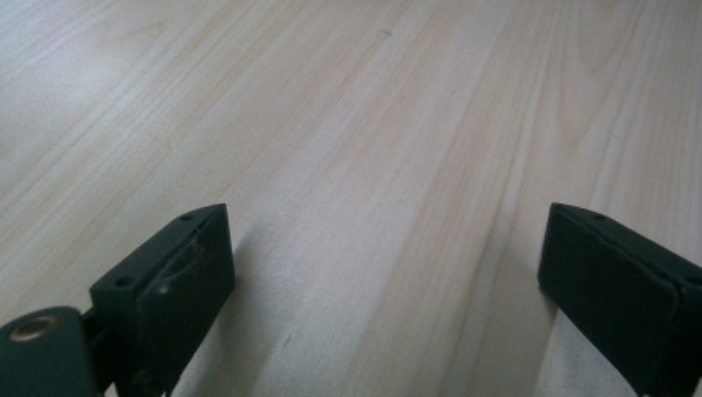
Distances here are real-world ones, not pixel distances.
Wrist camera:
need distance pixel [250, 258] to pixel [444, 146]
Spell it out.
Seventy-three millimetres
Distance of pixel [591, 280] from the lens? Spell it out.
Seventy-four millimetres
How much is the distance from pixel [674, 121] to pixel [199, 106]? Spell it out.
One hundred seventy-three millimetres
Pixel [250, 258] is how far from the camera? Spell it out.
One hundred three millimetres
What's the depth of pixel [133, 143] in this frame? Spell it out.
One hundred twenty-two millimetres
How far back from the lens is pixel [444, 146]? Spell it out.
One hundred twenty-three millimetres
